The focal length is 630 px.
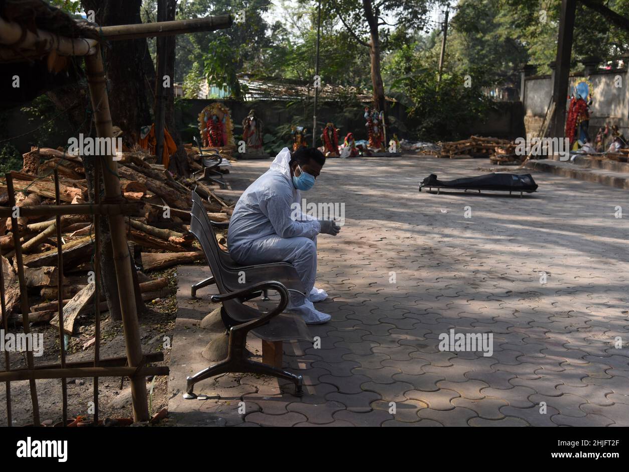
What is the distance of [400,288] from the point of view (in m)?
6.20

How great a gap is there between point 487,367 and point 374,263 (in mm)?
3122

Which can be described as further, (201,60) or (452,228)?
(201,60)

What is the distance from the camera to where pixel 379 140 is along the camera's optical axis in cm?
2585

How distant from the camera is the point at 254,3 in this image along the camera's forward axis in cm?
4784

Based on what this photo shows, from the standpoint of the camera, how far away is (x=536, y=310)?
549cm

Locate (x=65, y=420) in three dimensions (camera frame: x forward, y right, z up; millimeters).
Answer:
(3456, -1372, -1012)

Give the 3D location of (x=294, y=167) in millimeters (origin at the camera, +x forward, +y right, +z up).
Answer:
(5145, -161, 562)

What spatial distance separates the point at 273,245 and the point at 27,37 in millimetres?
2737

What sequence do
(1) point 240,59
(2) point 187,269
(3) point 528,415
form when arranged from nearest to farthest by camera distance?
(3) point 528,415
(2) point 187,269
(1) point 240,59

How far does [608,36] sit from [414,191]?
22.9 meters

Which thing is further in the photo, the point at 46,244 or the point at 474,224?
the point at 474,224

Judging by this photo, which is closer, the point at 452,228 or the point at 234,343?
the point at 234,343

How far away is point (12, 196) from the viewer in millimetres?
3327

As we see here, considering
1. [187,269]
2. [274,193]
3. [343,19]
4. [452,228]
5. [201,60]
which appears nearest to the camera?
[274,193]

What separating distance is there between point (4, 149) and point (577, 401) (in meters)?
17.5

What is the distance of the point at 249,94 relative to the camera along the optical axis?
91.7 ft

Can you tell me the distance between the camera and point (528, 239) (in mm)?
8649

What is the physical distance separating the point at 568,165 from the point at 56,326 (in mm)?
16638

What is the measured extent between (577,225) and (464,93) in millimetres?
20801

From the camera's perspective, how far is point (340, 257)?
7506mm

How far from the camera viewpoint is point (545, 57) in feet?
142

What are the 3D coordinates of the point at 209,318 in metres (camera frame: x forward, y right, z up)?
(4.98, -0.83, -0.65)
